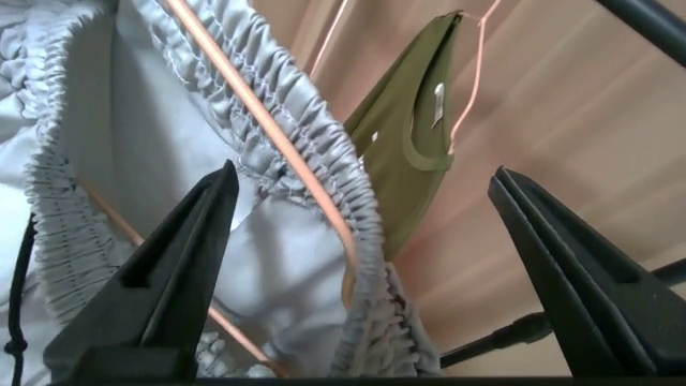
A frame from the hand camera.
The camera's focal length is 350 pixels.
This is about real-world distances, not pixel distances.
The direct distance between the point at (535, 327) and the point at (500, 365) works out to 564 mm.
The direct distance between the point at (652, 198) and the point at (361, 62) works out to 586 mm.
The direct distance between the point at (468, 89) and the point at (530, 157) works out to 174 mm.
The z-distance from the camera to the point at (361, 62) is 741 mm.
The distance from the camera to the point at (642, 178) comes out to 572 mm.
Looking through the camera, the point at (468, 89) is about 661 mm away.
